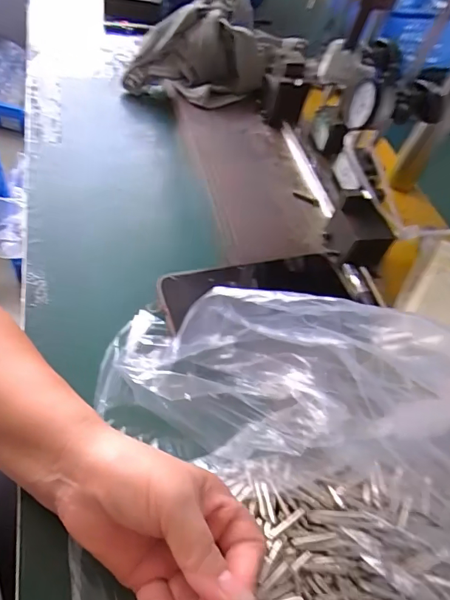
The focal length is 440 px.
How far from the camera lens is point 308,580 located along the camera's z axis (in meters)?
0.260

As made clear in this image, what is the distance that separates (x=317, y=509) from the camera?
29.1 centimetres

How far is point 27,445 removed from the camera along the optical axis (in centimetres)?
23.8

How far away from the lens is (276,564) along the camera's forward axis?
266 millimetres

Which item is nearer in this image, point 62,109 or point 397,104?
point 397,104

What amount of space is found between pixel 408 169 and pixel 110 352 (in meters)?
0.386

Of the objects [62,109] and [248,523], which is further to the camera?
[62,109]

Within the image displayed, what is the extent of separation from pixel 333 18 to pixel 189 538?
67.6cm

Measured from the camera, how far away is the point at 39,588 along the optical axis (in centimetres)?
23.0

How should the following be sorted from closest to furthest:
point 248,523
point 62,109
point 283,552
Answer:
point 248,523, point 283,552, point 62,109

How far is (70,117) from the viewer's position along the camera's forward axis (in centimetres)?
58.7

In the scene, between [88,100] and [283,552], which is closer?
[283,552]

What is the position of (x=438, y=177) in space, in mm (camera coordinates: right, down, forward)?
(313, -175, 763)

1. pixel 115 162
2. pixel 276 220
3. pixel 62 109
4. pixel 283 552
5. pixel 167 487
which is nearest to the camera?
pixel 167 487

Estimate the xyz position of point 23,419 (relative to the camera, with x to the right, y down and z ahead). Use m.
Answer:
(-0.121, 0.072, 0.241)

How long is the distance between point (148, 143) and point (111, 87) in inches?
5.28

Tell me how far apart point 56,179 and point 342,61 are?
303 millimetres

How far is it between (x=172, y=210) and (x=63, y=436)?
312mm

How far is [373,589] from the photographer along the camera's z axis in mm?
271

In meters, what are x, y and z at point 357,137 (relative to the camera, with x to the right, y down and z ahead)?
(0.116, -0.144, 0.458)

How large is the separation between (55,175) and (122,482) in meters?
0.399

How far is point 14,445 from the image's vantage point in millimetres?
240

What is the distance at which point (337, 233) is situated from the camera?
45.8 cm
